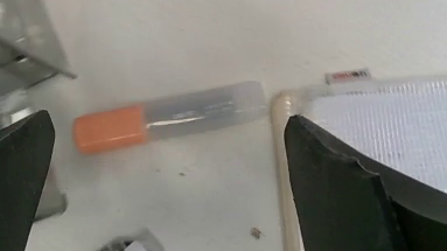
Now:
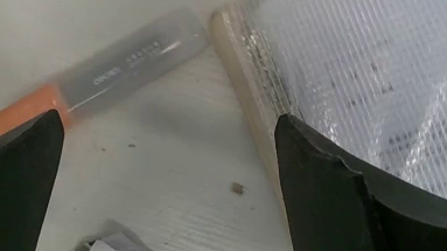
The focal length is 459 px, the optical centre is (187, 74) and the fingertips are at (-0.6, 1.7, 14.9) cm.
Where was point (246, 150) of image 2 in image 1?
[272, 205]
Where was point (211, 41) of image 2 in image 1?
[269, 114]
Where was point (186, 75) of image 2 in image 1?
[242, 134]
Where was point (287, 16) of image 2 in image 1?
[333, 114]
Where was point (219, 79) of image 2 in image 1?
[267, 146]
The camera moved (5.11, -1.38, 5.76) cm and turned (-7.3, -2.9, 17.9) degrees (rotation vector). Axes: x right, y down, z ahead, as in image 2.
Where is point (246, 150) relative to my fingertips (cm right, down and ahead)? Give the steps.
Same point in image 1: (272, 205)
Lens distortion: small
Without the rotation = (272, 205) rotated by (7.3, 2.9, -17.9) degrees = (321, 110)
Shift in x = 321 − 246 = 75 px
Pixels from centre = 321 − 187 = 134 px
Depth = (focal length × move right − pixels from centre × move ahead) ÷ shift = (459 × 5.11 − 134 × 5.76) ÷ 75 = (2345.49 − 771.84) ÷ 75 = 1573.65 ÷ 75 = 21.0 cm
Right of the camera = (x − centre x) × depth ÷ focal length = (246 − 187) × 21.0 ÷ 459 = 2.7 cm
Down from the camera = (y − centre y) × depth ÷ focal length = (150 − 74) × 21.0 ÷ 459 = 3.5 cm
From the fingertips = (right, down, depth) − fingertips = (2.7, 3.5, 21.0) − (-0.6, 1.7, 14.9) = (3.3, 1.8, 6.1) cm
Would closing now pinch that exact spot? no
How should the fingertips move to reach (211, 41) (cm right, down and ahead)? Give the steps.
Same point in image 1: (269, 114)
Lens distortion: small
Without the rotation = (269, 114) rotated by (7.3, 2.9, -17.9) degrees = (292, 25)
Shift in x = 292 − 211 = 81 px
Pixels from centre = 292 − 187 = 105 px
Depth = (focal length × move right − pixels from centre × move ahead) ÷ shift = (459 × 5.11 − 105 × 5.76) ÷ 81 = (2345.49 − 604.8) ÷ 81 = 1740.69 ÷ 81 = 21.5 cm
Right of the camera = (x − centre x) × depth ÷ focal length = (211 − 187) × 21.5 ÷ 459 = 1.1 cm
Down from the camera = (y − centre y) × depth ÷ focal length = (41 − 74) × 21.5 ÷ 459 = -1.5 cm
From the fingertips = (right, down, depth) − fingertips = (1.1, -1.5, 21.5) − (-0.6, 1.7, 14.9) = (1.7, -3.2, 6.6) cm
Would closing now pinch that exact spot? no
